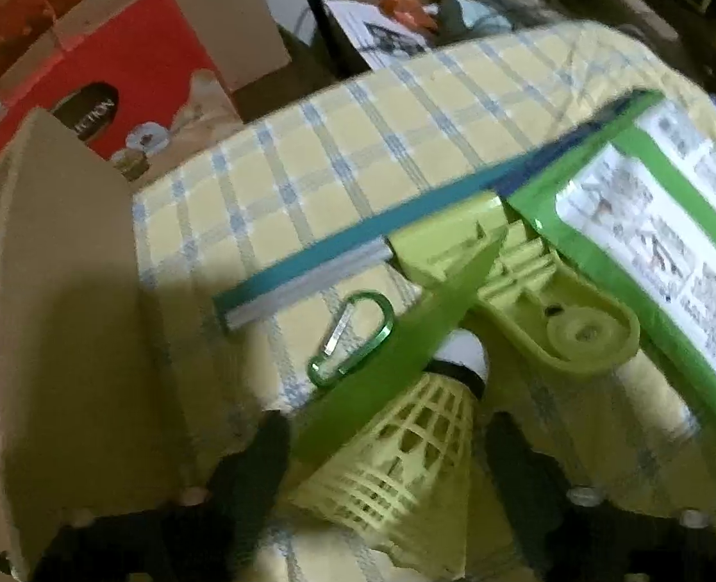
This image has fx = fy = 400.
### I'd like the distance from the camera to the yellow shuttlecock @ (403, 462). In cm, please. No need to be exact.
Approx. 10 cm

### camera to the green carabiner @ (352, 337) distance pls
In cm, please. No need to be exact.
Approx. 14 cm

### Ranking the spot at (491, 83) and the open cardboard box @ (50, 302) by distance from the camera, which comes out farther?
The spot at (491, 83)

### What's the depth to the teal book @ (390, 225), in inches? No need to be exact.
Approx. 6 in

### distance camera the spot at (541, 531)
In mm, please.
Approx. 64 mm

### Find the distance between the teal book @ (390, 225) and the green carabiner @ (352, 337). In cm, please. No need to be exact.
Approx. 5 cm

